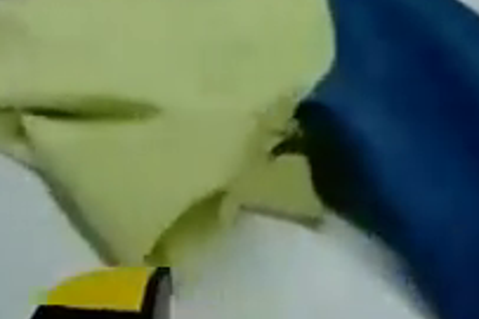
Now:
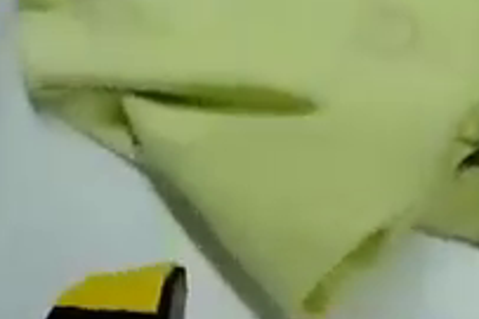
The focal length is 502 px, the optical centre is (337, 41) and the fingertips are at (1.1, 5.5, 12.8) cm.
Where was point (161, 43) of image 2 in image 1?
[55, 67]
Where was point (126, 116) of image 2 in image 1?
[26, 132]
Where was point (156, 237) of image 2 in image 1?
[56, 236]
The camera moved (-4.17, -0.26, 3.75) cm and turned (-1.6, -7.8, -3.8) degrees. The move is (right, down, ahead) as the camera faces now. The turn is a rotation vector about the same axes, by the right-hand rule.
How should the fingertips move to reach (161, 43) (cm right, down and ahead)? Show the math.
Same point in image 1: (55, 67)
Lens distortion: too large to triangulate
Depth ~ 27.1 cm
Right of the camera ~ -9.9 cm
Down from the camera ~ 0.1 cm
Offset = (right, down, depth) - fingertips = (-9.9, 0.1, 27.1) - (1.1, 5.5, 12.8) = (-11.0, -5.4, 14.3) cm
Between the fingers? no
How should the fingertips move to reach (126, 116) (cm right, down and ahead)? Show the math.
Same point in image 1: (26, 132)
Lens distortion: too large to triangulate
Depth ~ 23.1 cm
Right of the camera ~ -10.5 cm
Down from the camera ~ 3.7 cm
Offset = (right, down, depth) - fingertips = (-10.5, 3.7, 23.1) - (1.1, 5.5, 12.8) = (-11.6, -1.8, 10.3) cm
Between the fingers? no
